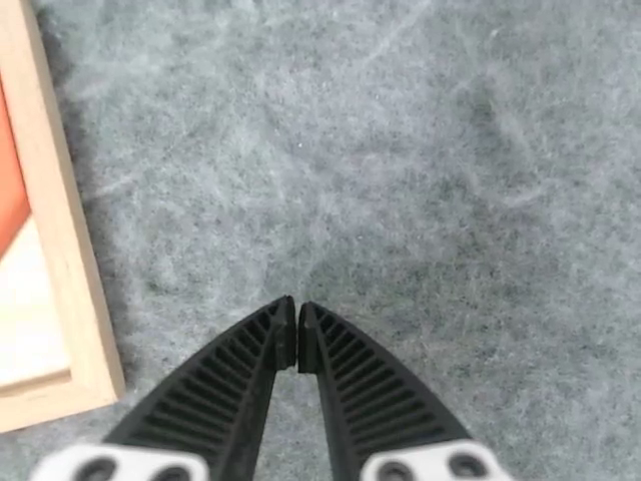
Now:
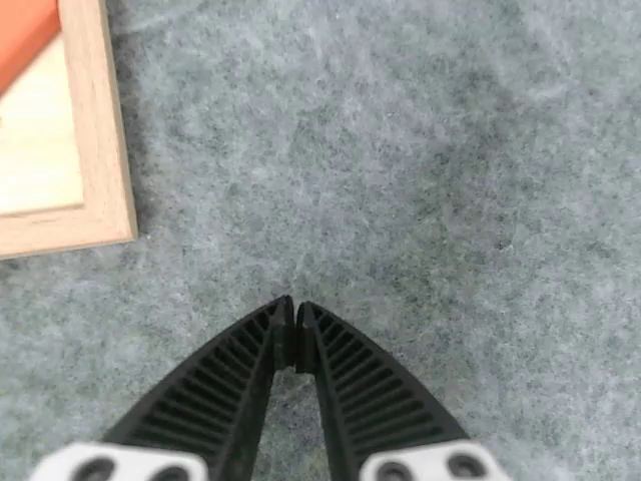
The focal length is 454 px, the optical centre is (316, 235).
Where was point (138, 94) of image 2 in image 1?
[113, 254]
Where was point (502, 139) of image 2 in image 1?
[480, 247]
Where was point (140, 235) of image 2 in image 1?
[128, 391]
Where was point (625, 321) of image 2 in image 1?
[624, 417]
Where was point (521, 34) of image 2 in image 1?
[494, 133]
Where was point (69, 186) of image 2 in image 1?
[56, 352]
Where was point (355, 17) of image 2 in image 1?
[317, 144]
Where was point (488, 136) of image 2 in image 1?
[465, 246]
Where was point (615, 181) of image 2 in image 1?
[607, 275]
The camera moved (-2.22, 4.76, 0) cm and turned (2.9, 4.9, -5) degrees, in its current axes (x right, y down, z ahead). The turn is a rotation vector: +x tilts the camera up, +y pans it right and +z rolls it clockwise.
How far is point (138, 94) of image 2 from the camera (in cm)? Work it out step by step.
Match in image 1: (113, 254)
Lens distortion: small
Corrected for the turn = (113, 254) rotated by (-2.9, -4.9, 5) degrees = (62, 258)
Disparity in y = 258 − 94 = 164 px
Pixels from centre = 258 − 235 = 23 px
Depth = (focal length × move down − pixels from centre × move ahead) / disparity = (454 × 4.76 − 23 × 0) / 164 = (2161.04 − 0) / 164 = 2161.04 / 164 = 13.2 cm
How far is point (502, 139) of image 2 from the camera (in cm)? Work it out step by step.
Match in image 1: (480, 247)
Lens distortion: small
Corrected for the turn = (480, 247) rotated by (-2.9, -4.9, 5) degrees = (435, 282)
Disparity in y = 282 − 139 = 143 px
Pixels from centre = 282 − 235 = 47 px
Depth = (focal length × move down − pixels from centre × move ahead) / disparity = (454 × 4.76 − 47 × 0) / 143 = (2161.04 − 0) / 143 = 2161.04 / 143 = 15.1 cm
